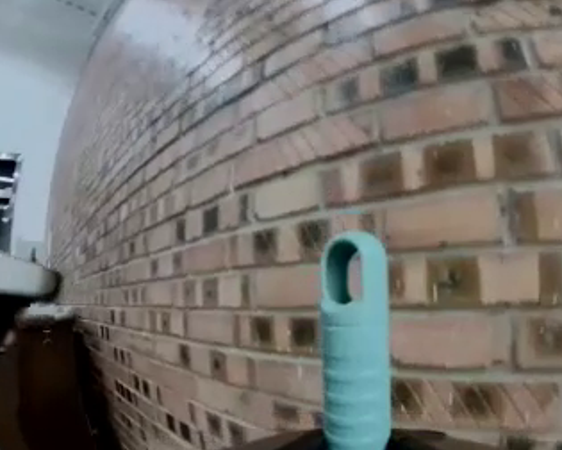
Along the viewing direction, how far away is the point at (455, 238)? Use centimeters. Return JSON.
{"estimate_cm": 21.1}

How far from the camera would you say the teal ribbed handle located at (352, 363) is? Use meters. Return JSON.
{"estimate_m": 0.078}

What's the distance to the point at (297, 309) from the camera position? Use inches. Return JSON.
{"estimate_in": 12.5}

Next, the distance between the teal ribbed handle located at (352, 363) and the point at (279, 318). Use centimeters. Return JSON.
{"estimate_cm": 26.9}

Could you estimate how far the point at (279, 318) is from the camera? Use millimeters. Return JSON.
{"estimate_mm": 335}

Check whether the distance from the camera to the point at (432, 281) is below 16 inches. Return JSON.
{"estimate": true}

